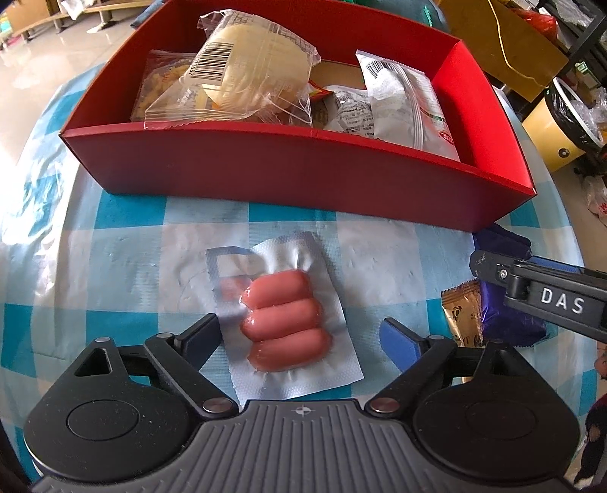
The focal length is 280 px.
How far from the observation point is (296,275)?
155 mm

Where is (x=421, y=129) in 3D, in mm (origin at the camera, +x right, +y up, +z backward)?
(76, 82, -159)

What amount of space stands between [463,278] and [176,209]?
0.205 m

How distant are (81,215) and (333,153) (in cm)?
17.9

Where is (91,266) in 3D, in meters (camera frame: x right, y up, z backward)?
(-0.141, -0.007, -0.150)

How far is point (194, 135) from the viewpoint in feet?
0.374

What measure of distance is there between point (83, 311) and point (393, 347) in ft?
0.615

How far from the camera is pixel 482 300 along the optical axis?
0.167 m

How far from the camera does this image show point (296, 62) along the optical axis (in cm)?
12.8

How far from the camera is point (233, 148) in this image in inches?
4.88

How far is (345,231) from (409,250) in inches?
1.80

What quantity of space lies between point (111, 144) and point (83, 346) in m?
0.126

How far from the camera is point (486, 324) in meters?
0.156

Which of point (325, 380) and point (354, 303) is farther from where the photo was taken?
point (354, 303)

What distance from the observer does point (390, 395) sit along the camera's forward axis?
65mm

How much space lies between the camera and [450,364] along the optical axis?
0.085m

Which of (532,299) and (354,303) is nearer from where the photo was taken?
(532,299)

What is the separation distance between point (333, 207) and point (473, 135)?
0.456 feet

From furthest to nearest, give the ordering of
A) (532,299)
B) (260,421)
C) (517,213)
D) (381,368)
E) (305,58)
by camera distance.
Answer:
(517,213), (381,368), (305,58), (532,299), (260,421)

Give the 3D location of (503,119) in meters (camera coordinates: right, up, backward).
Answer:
(0.146, 0.100, -0.150)

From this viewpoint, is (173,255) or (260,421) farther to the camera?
(173,255)

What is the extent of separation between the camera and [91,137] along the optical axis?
10.6cm

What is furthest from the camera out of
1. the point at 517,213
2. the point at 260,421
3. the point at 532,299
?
the point at 517,213
